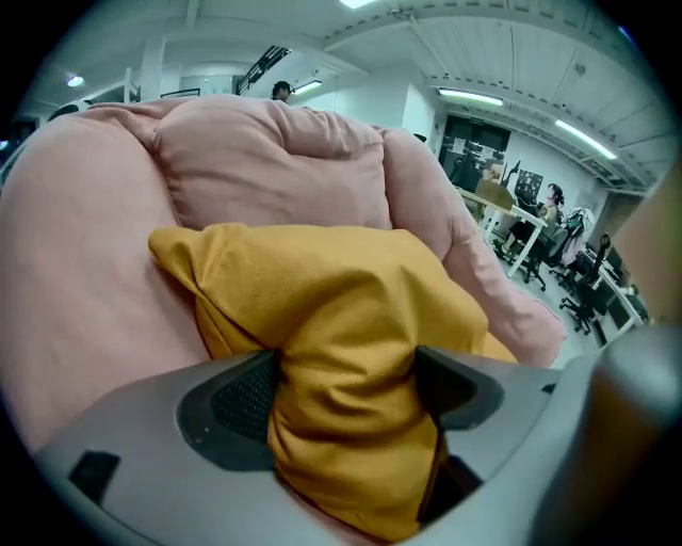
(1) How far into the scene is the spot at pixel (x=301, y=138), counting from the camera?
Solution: 5.5 in
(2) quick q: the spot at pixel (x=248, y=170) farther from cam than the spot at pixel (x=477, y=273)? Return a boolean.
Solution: false
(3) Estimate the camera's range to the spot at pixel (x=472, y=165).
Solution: 122.8 in
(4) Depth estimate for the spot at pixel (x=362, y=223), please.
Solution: 9.6 in
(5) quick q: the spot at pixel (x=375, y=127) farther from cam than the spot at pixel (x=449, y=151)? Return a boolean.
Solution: false
